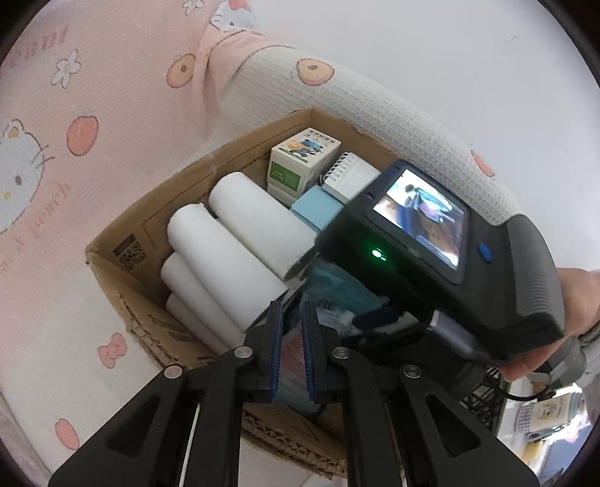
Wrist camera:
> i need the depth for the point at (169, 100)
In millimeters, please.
310
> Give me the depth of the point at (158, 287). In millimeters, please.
184
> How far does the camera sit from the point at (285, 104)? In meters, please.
0.282
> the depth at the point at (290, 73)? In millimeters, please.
251
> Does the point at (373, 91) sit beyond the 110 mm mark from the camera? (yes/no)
yes
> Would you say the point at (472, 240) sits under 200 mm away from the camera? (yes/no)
yes
